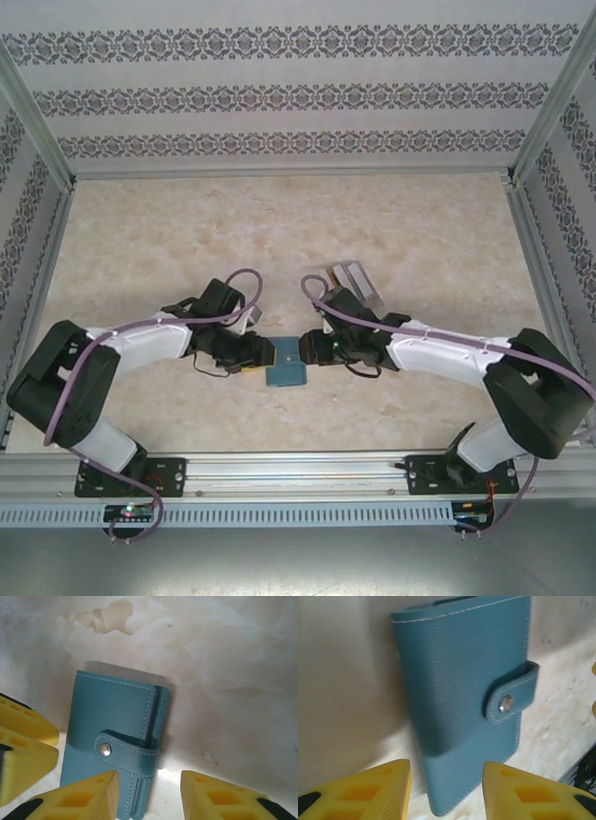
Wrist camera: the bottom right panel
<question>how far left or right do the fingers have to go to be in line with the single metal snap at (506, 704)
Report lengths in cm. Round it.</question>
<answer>3 centimeters right</answer>
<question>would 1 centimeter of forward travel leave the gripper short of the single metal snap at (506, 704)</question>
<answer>yes</answer>
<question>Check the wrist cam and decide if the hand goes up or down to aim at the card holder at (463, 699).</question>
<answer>up</answer>
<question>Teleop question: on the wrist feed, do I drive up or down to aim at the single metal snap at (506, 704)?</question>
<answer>up</answer>
